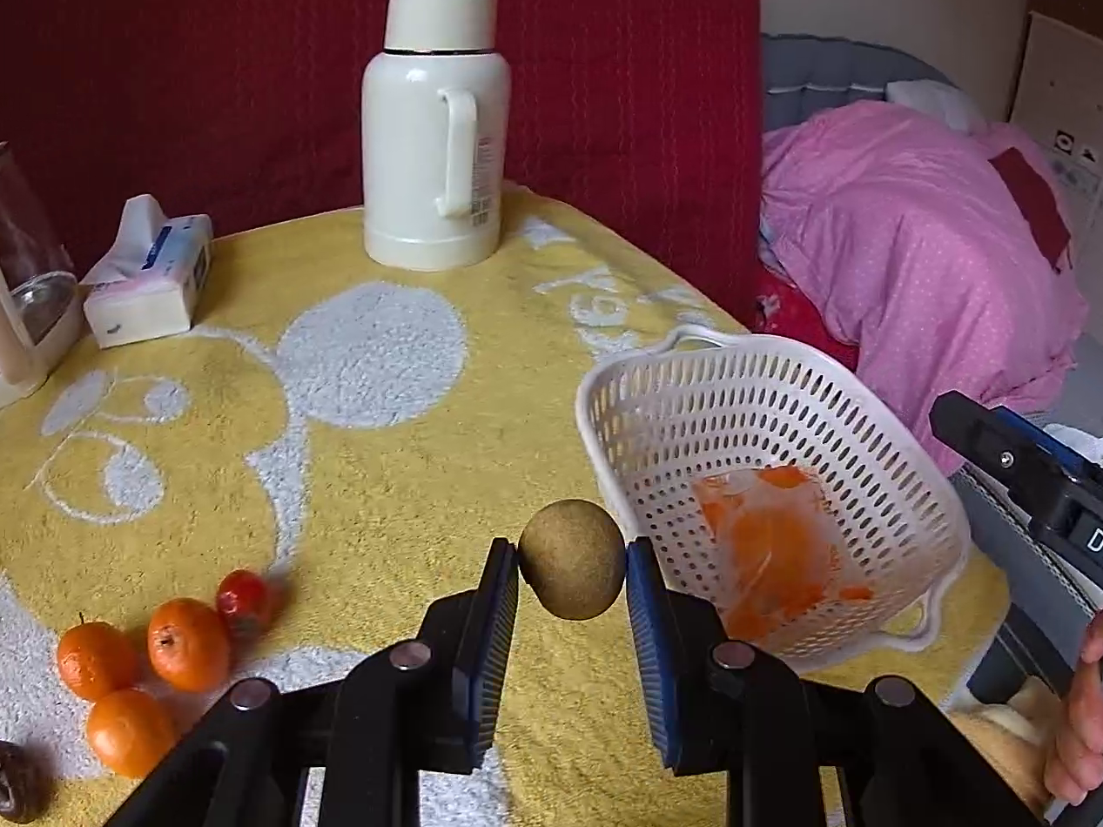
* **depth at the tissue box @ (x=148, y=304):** 30.0 cm
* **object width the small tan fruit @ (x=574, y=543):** 2.4 cm
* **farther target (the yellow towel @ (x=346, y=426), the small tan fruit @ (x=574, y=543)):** the yellow towel
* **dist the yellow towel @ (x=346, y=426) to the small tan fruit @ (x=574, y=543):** 21.3 cm
